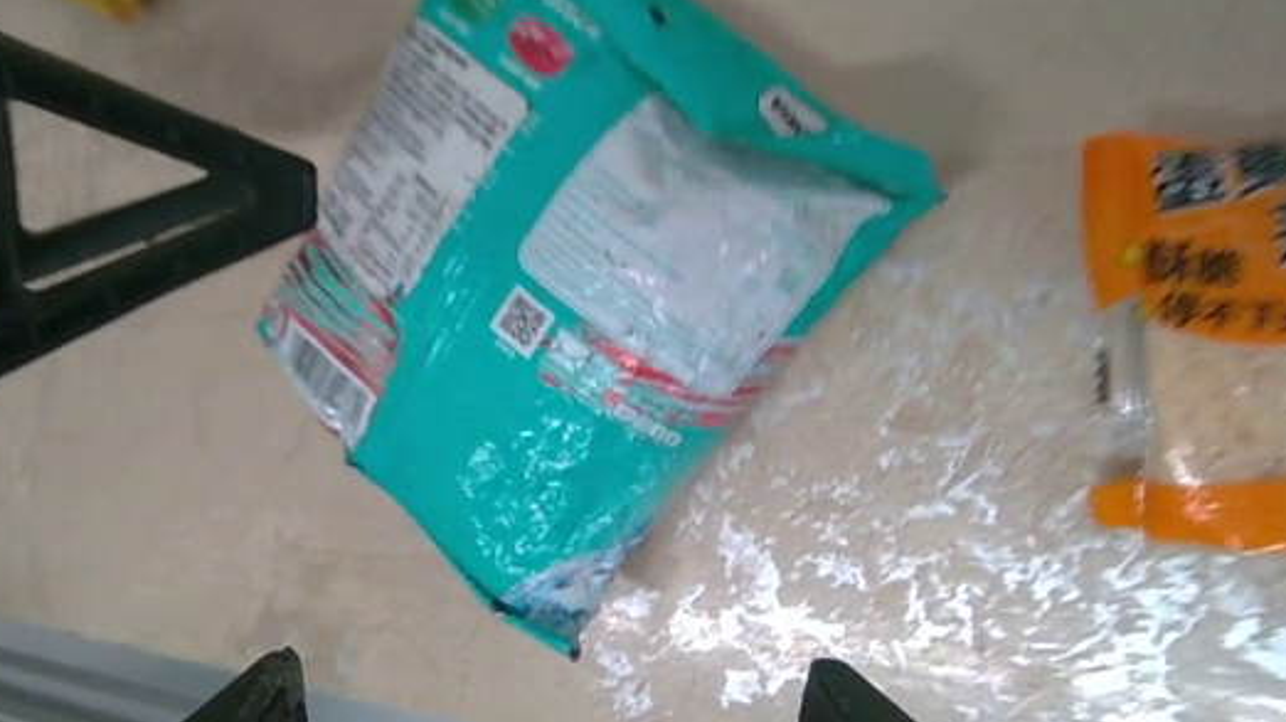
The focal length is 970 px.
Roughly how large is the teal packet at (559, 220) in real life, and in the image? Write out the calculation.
Real size: about 13.9 cm
Opposite edges: (374, 482), (706, 13)
Size in the image = sqrt((706 - 374)^2 + (482 - 13)^2) = 575 px
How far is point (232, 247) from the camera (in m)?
0.204
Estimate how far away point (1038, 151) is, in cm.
19.2
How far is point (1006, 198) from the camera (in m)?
0.196
